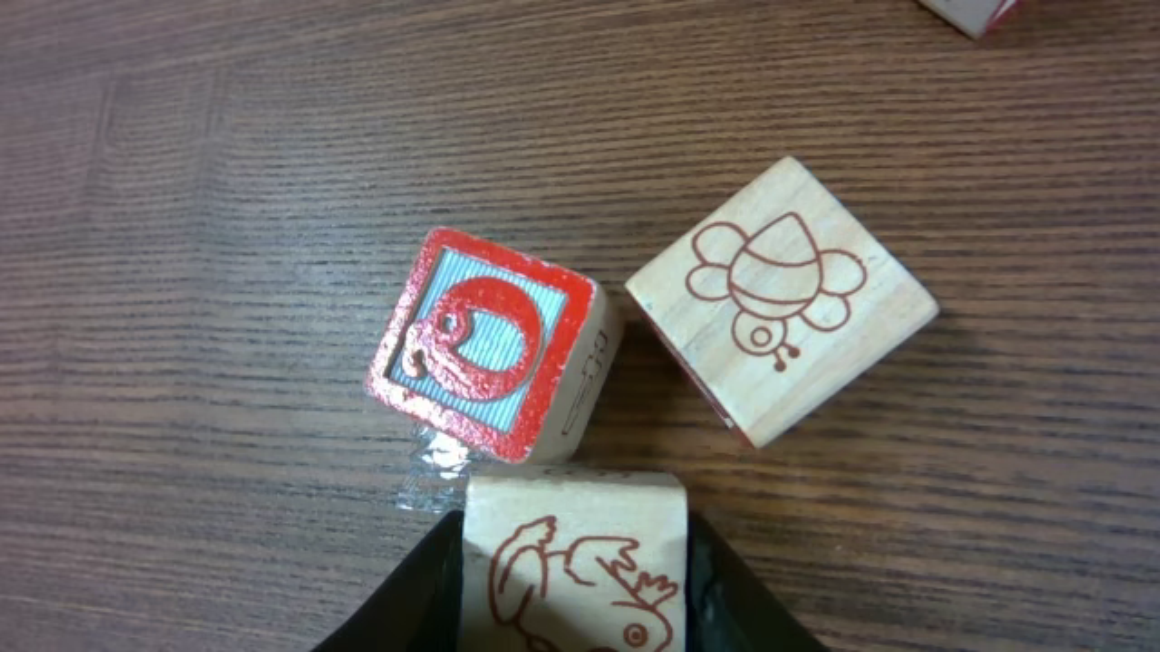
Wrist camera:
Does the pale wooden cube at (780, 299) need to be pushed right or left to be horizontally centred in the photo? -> Left
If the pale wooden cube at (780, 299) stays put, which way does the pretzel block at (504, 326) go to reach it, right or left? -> Right
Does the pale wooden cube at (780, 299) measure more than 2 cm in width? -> Yes
